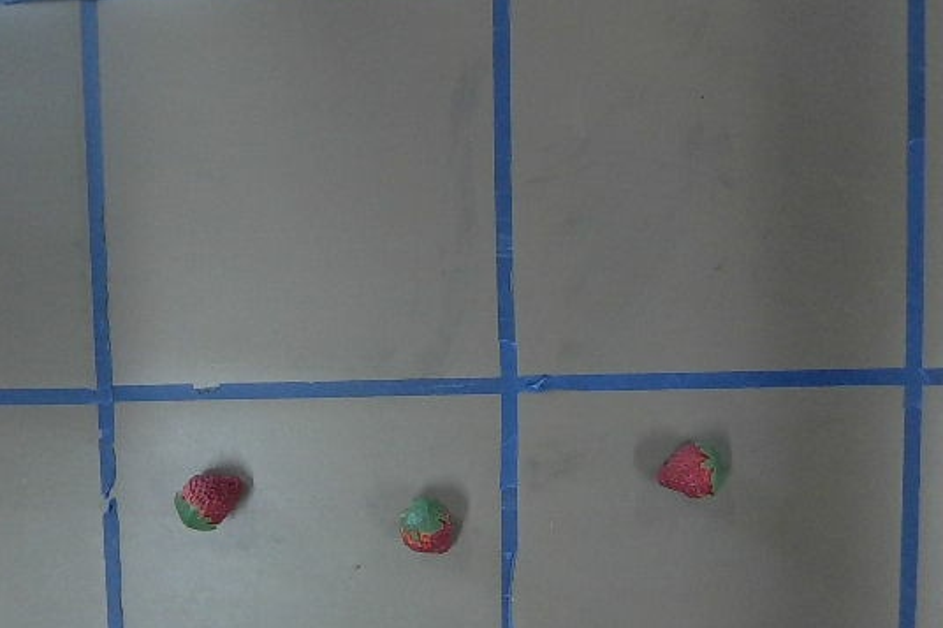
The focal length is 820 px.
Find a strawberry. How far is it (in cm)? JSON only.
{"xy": [692, 472], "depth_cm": 45.6}
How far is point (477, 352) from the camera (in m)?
0.48
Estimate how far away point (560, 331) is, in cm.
48.1
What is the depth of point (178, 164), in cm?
48.1
